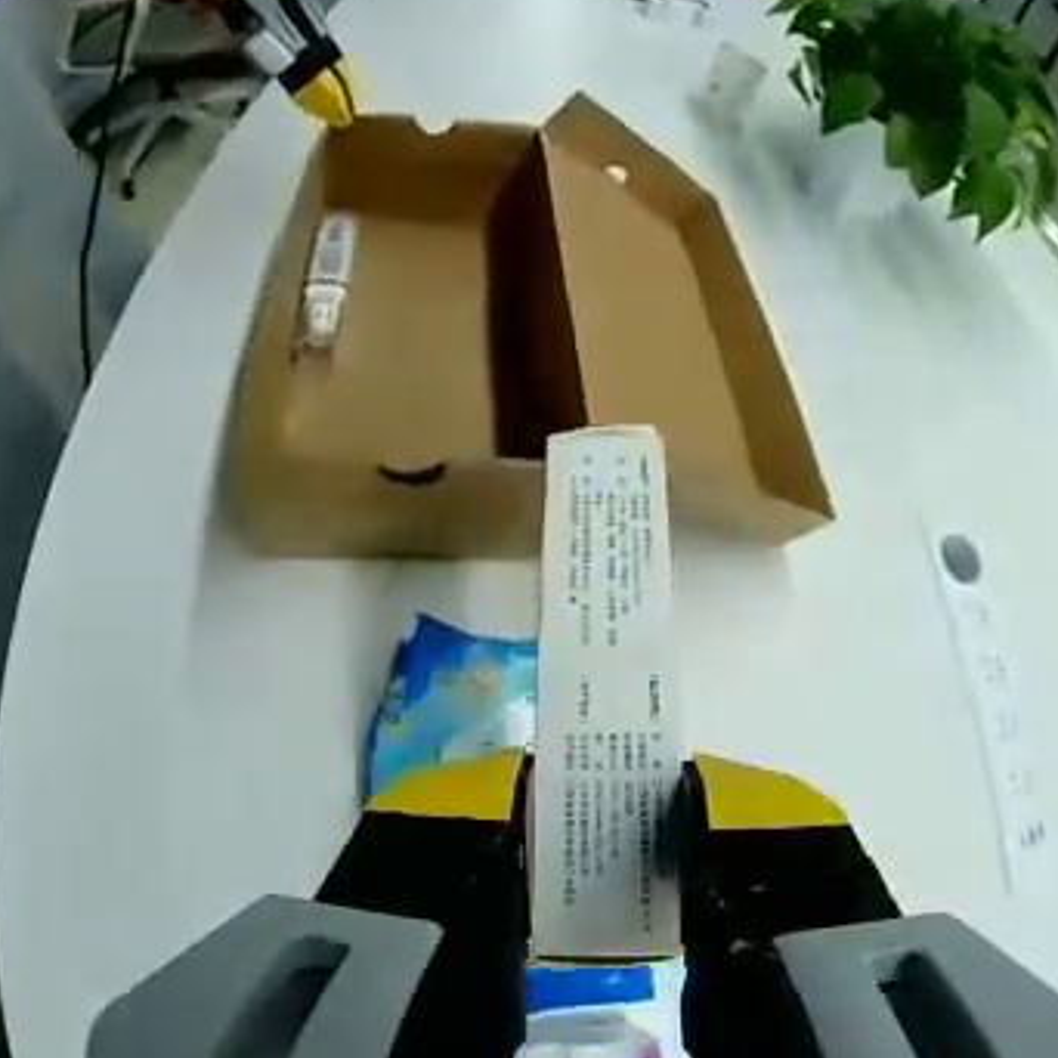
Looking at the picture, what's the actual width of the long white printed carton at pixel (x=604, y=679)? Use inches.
1.0 in
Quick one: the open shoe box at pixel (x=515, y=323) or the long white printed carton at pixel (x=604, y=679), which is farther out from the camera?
the open shoe box
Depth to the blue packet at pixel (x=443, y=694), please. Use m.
0.252 m
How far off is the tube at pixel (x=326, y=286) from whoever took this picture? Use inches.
14.4 in
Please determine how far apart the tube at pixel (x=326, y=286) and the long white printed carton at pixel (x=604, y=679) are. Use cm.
33.4 cm
